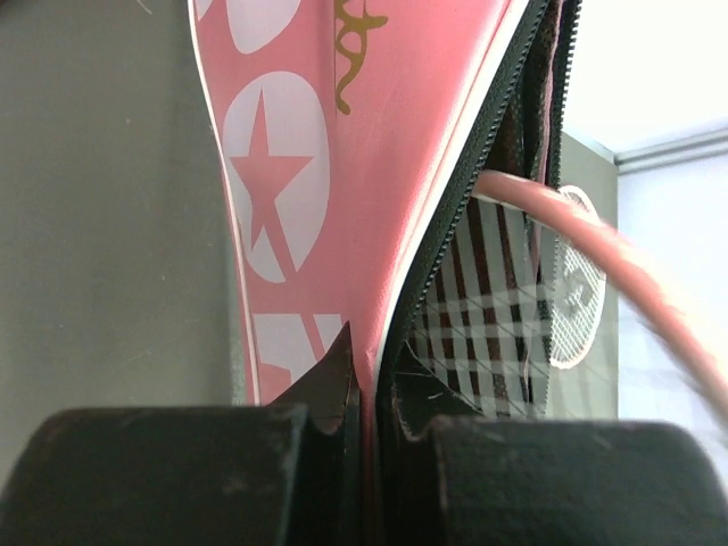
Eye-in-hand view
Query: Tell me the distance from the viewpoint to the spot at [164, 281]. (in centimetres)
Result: 26.3 cm
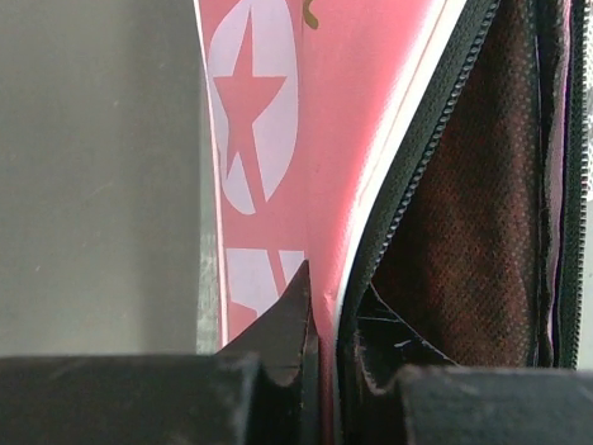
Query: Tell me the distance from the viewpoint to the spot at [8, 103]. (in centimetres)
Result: 24.5 cm
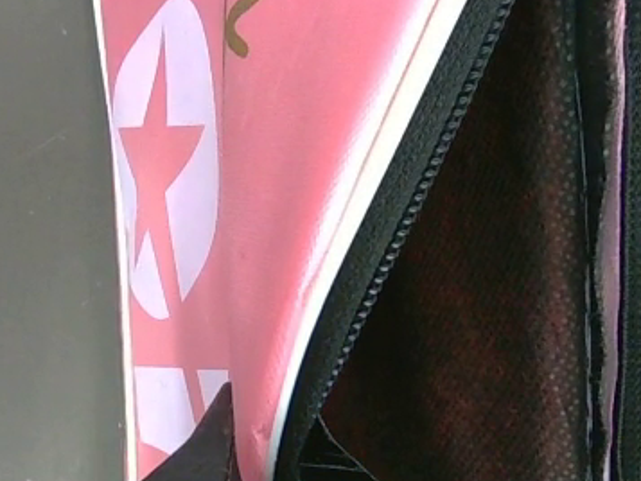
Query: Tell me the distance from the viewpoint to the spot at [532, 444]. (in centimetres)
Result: 13.1 cm
